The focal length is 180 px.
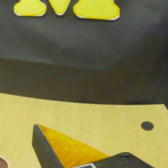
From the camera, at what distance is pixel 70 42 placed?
1.811ft

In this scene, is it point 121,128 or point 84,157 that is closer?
point 84,157

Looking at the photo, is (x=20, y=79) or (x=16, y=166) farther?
(x=20, y=79)

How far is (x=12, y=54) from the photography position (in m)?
0.558

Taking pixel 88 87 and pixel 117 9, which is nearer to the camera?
pixel 117 9

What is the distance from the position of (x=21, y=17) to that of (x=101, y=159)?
0.551 m

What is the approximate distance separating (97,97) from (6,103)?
0.341 m

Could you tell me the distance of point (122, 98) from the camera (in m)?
0.677

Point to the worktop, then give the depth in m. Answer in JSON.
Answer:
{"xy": [93, 129], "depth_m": 0.557}

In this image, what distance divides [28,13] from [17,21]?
0.165 ft

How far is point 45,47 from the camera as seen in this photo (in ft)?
1.827

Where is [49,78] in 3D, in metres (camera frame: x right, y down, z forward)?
(-0.123, -0.024, 0.613)

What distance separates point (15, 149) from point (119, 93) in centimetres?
42.0

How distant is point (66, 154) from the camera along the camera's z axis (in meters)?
0.115

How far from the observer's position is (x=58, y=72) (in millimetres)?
600

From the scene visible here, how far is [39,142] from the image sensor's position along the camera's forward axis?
0.446 feet

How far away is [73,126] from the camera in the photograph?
1.806ft

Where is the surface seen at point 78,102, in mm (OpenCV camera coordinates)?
(-19, 80, 679)
